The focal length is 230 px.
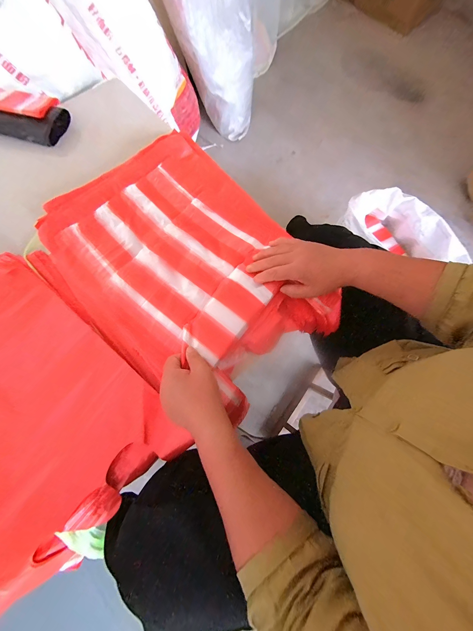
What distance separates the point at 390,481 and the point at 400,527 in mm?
37

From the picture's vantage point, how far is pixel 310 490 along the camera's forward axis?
384 mm

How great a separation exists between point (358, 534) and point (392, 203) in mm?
822

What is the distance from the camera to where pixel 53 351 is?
0.42 m

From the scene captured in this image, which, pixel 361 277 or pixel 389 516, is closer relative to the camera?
pixel 389 516

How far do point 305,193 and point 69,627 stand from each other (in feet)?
4.60

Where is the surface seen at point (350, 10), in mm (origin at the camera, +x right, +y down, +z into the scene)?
(591, -1577, 1209)

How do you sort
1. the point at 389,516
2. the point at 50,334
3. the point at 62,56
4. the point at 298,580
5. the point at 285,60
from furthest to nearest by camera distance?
the point at 285,60
the point at 62,56
the point at 50,334
the point at 298,580
the point at 389,516

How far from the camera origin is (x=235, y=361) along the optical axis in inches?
16.53

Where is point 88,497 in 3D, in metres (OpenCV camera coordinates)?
(-0.217, 0.268, 0.344)

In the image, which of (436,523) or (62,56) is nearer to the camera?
(436,523)

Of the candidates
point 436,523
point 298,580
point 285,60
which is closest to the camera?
point 436,523

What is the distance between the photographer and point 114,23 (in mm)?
629

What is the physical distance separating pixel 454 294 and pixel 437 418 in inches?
6.99

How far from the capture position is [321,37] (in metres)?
1.22

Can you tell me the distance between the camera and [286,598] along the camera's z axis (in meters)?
0.23

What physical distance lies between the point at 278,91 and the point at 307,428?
1496mm

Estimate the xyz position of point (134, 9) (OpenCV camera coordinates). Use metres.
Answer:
(-0.277, -0.830, 0.635)

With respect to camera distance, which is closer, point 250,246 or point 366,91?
point 250,246

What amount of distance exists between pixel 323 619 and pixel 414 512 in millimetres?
130

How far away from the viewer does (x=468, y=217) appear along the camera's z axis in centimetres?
94.9

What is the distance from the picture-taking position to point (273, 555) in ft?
0.82

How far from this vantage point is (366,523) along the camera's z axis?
0.23 meters
